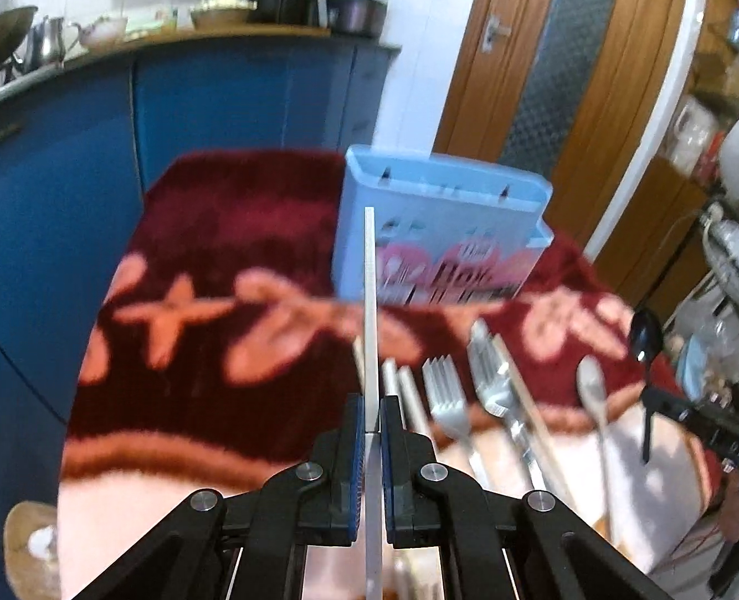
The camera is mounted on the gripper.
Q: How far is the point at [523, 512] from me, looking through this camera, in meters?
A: 0.061 m
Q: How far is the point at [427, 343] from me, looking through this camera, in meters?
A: 0.255 m
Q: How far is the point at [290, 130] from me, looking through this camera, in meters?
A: 0.893 m
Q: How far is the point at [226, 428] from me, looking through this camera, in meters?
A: 0.180 m
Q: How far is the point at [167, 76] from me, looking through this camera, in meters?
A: 0.426 m
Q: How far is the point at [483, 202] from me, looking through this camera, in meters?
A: 0.225 m
